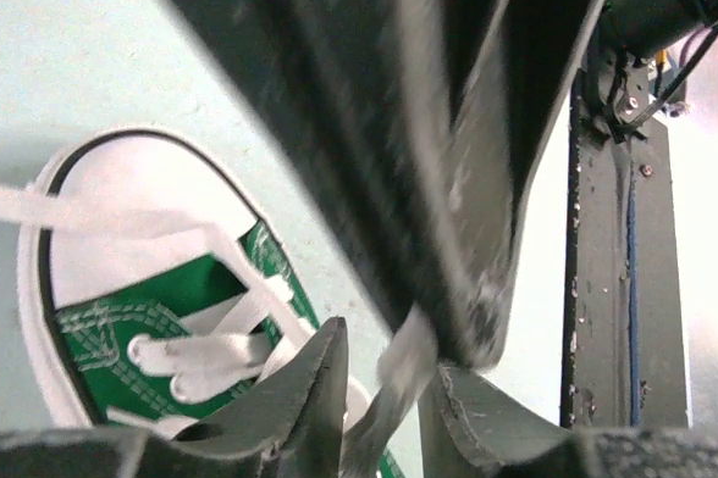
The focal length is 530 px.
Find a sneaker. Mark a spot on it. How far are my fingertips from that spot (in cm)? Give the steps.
Where the fingertips would meet: at (377, 333), depth: about 14.9 cm
Sneaker: at (154, 335), depth: about 15.9 cm
Ahead = object depth - fingertip depth = 15.9 - 14.9 = 1.0 cm
Right of the fingertips: about -6.8 cm
Down from the fingertips: about 0.2 cm
Total distance = sqrt(ahead^2 + right^2 + down^2) = sqrt(1.0^2 + (-6.8)^2 + 0.2^2) = 6.9 cm
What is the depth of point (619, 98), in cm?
42.5
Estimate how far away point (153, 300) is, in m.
0.163
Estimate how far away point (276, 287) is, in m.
0.175
